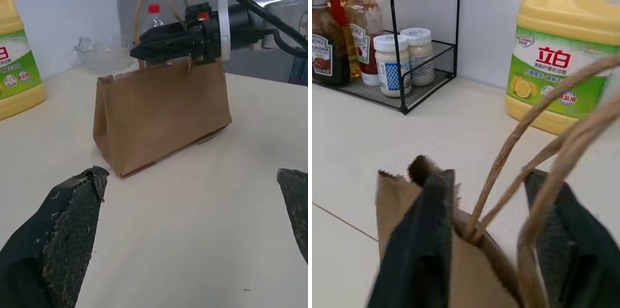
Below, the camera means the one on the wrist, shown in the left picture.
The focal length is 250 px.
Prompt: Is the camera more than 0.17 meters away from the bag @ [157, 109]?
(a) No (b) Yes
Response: (b)

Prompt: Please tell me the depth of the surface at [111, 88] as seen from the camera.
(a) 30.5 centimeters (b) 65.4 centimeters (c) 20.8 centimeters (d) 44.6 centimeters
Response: (a)

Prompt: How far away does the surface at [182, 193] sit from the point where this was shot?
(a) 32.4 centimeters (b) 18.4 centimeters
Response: (a)

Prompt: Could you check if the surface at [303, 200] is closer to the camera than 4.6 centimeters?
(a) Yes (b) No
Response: (b)

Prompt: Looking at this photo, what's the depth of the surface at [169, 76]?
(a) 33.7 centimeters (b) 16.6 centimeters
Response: (a)

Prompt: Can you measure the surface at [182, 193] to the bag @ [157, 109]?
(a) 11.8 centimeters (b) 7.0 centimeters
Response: (a)

